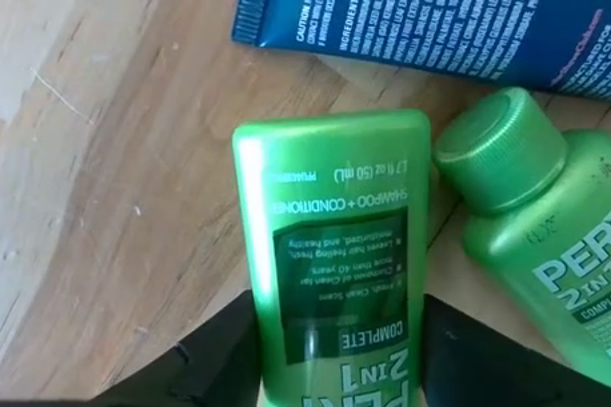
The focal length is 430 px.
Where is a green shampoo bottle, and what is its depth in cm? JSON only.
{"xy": [327, 268], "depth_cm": 7.6}
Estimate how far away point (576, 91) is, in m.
0.080
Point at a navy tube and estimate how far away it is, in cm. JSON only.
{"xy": [467, 40], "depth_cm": 7.4}
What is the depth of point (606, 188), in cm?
7.8
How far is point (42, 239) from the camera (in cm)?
9.1
